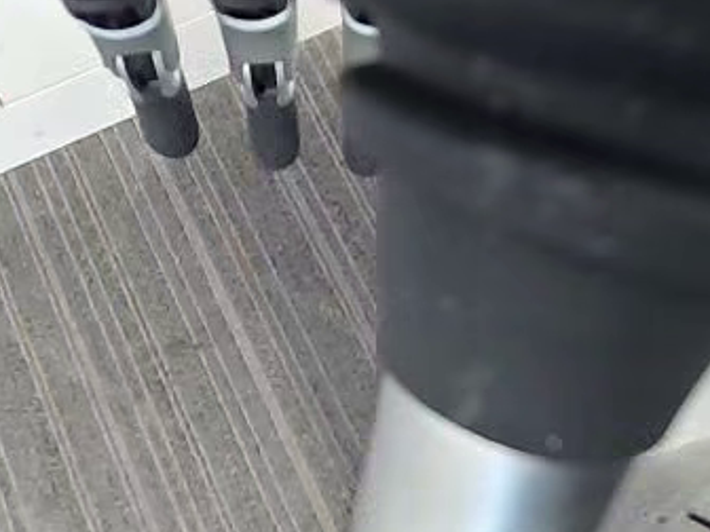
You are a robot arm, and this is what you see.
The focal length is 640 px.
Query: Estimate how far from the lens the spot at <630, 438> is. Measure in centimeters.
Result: 6.4 centimeters
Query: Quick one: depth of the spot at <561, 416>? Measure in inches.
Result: 2.4 inches
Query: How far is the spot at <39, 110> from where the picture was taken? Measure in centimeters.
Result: 62.8 centimeters
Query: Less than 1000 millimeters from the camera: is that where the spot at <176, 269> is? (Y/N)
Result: Y
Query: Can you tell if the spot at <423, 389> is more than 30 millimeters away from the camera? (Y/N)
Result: Y
